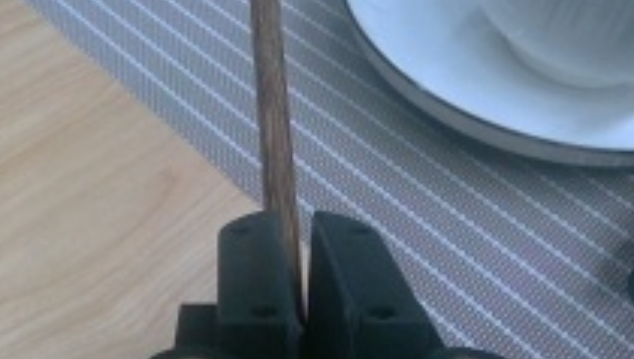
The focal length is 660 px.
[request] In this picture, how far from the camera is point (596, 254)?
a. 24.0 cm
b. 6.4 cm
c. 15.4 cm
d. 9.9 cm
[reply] a
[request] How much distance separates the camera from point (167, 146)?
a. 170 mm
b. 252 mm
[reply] b
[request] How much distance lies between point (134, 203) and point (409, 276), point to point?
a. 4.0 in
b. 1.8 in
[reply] a
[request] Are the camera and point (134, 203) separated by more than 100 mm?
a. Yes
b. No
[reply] a
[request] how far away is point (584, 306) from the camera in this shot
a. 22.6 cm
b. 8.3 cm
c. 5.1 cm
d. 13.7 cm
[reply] a
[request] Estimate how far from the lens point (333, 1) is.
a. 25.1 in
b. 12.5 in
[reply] b
